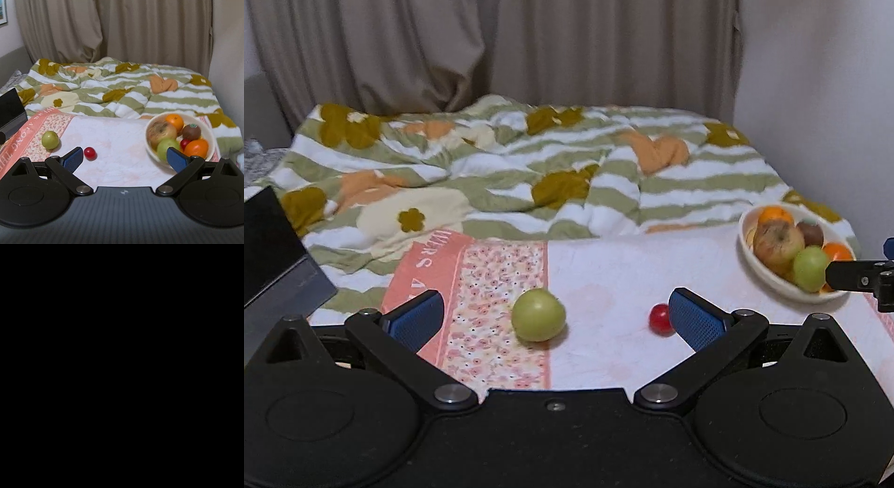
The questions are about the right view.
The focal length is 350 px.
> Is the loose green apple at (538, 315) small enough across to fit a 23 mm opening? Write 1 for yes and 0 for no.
0
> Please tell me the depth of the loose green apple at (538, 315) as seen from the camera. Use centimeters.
Maybe 32.7 cm.
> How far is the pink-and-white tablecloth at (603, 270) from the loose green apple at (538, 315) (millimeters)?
Straight line: 127 mm.
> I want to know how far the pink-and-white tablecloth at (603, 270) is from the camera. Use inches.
16.7 in from the camera.
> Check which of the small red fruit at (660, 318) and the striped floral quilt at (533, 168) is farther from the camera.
The striped floral quilt is deeper.
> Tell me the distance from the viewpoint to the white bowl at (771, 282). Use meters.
I'd say 0.363 m.
